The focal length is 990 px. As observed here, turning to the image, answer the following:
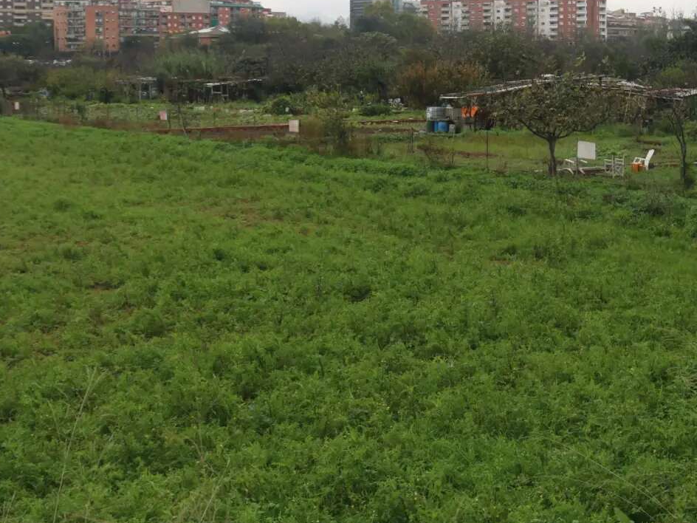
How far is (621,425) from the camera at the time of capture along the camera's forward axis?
23.1ft

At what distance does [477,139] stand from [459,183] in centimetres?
1220

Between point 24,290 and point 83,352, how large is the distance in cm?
250

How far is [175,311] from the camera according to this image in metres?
10.5

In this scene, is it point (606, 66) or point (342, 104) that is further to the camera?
point (606, 66)

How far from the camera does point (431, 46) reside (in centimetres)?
5519

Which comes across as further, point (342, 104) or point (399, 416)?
point (342, 104)

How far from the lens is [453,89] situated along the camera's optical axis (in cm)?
4199

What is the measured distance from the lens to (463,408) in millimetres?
7477

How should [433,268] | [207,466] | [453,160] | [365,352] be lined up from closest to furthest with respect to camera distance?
[207,466], [365,352], [433,268], [453,160]

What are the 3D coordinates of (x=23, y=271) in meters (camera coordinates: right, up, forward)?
(-3.94, -0.12, 12.50)

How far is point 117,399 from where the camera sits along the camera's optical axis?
7.85 meters

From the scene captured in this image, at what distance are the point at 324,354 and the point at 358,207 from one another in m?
8.15

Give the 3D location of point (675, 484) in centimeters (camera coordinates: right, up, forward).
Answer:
(202, -138, 601)

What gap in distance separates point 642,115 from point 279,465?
91.9 feet

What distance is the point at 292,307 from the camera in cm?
1041

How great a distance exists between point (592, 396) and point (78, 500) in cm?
384

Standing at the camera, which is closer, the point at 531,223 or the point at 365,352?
the point at 365,352

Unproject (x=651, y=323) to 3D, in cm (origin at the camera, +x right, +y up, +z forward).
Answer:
(301, -62, 965)

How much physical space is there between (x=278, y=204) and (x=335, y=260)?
5093 mm

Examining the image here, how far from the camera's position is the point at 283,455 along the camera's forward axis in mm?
6699

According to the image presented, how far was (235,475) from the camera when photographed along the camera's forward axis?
6397 mm

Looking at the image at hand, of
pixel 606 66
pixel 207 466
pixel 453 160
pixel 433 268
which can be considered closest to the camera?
pixel 207 466
